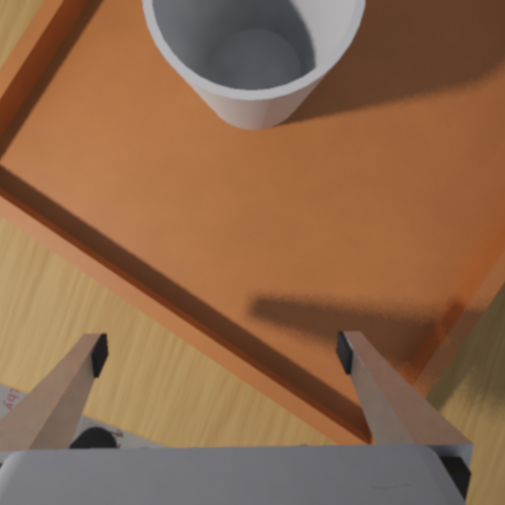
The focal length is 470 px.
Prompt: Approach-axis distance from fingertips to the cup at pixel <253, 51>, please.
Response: 9.2 cm forward.

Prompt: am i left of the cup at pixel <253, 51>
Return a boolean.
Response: True

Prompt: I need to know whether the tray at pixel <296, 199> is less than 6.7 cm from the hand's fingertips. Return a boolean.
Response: False

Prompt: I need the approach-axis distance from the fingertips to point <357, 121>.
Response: 8.1 cm from the fingertips.

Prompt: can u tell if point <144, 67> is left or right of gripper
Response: The answer is left.

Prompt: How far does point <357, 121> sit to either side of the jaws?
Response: About 6.6 cm to the right.

